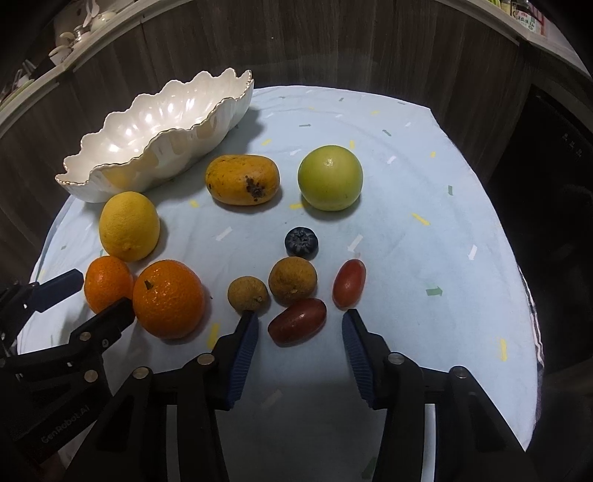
Question: So between the dark red grape tomato near 296,320 and the green fruit near 329,178, which one is the smaller item in reality?
[A] the green fruit
[B] the dark red grape tomato
Answer: [B] the dark red grape tomato

Question: Right or left: which way would the pale blue cloth near 426,185 need to move to be horizontally centred in the frame?
[A] right
[B] left
Answer: [B] left

Question: The dark red grape tomato near 296,320 doesn't move, so does the pale blue cloth near 426,185 have to travel farther from the camera or closer to the camera to get to it?
[A] farther
[B] closer
Answer: [B] closer

Question: For the yellow citrus to end up at the dark red grape tomato near 296,320, does it shift right or left?
[A] left
[B] right
Answer: [B] right

Question: For the pale blue cloth near 426,185 to end up at the mango, does it shift right or left?
[A] left
[B] right
Answer: [A] left

Question: Toward which side of the frame must the yellow citrus be moved to get to the green fruit near 329,178? Choose left or right.
[A] left
[B] right
Answer: [B] right

Question: Is the blueberry sitting left or right of the pale blue cloth near 426,185 in the photo?
[A] left
[B] right
Answer: [A] left

